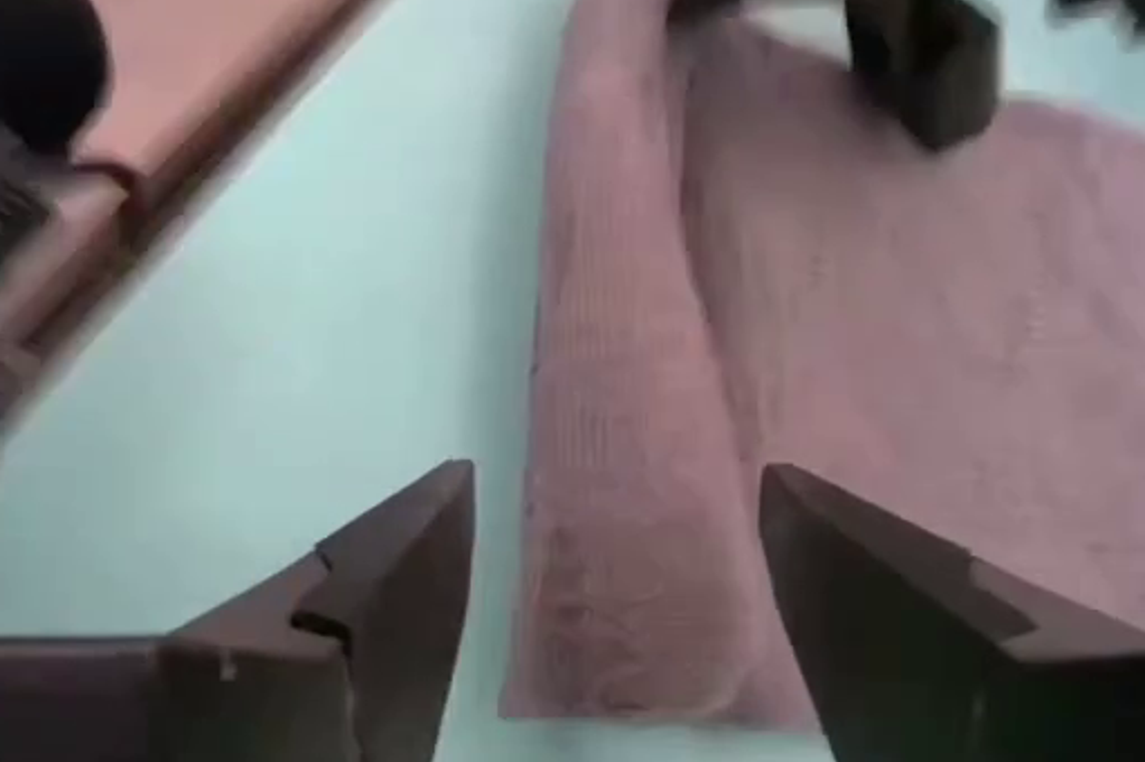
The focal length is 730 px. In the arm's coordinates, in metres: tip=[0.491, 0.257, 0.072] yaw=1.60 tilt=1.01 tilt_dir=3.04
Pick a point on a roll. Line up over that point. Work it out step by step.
Roll: at (612, 570)
Where the gripper would land: (550, 589)
Offset right in the image ≈ 0.012 m
Offset up in the image ≈ 0.004 m
Image right, in the arm's axes = (cos(yaw), sin(yaw)) = (cos(1.60), sin(1.60)) = (-0.029, 1.000)
Image up, in the arm's axes = (-sin(yaw), cos(yaw)) = (-1.000, -0.029)
Move = offset right · image right + offset up · image up = 0.012 · (-0.029, 1.000) + 0.004 · (-1.000, -0.029) = (-0.004, 0.012) m
Goal = tip + move = (0.491, 0.257) + (-0.004, 0.012) = (0.487, 0.269) m
Length of the move = √((-0.004)² + 0.012²) = 0.013 m
Lined up already (within 0.02 m)? 0.013 < 0.02, so yes
